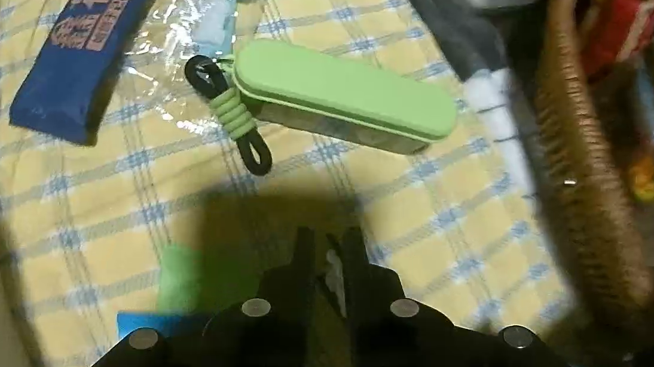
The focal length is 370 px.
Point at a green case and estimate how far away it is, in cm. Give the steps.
Pixel: (297, 87)
Edge pixels: (233, 71), (454, 124)
Size in the image = sqrt((454 - 233)^2 + (124 - 71)^2) = 227 px
True size ≈ 10.7 cm
Depth = focal length * true size / size in the image = 370 * 10.7 / 227 = 17.4 cm
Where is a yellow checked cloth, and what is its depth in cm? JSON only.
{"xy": [88, 219], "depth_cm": 15.4}
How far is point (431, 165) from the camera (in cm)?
20.5
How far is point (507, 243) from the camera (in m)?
0.197
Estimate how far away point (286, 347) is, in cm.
7.1
